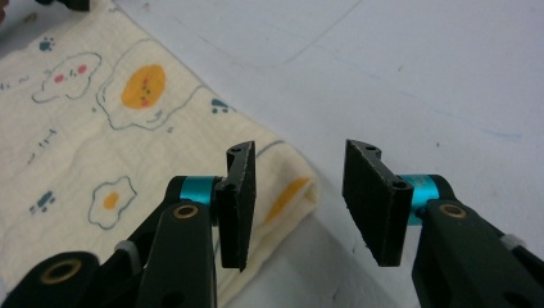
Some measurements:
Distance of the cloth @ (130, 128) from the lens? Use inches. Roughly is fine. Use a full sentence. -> The cloth @ (130, 128) has a depth from the camera of 7 inches.
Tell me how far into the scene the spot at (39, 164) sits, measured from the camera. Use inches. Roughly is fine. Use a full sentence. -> Seen from the camera, the spot at (39, 164) lies at a depth of 7 inches.
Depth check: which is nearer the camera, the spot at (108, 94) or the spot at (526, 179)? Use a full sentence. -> Between the spot at (108, 94) and the spot at (526, 179), the one closer to the camera is the spot at (526, 179).
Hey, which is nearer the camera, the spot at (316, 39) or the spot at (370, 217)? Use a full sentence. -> Of the spot at (370, 217) and the spot at (316, 39), the one nearer the lens is the spot at (370, 217).
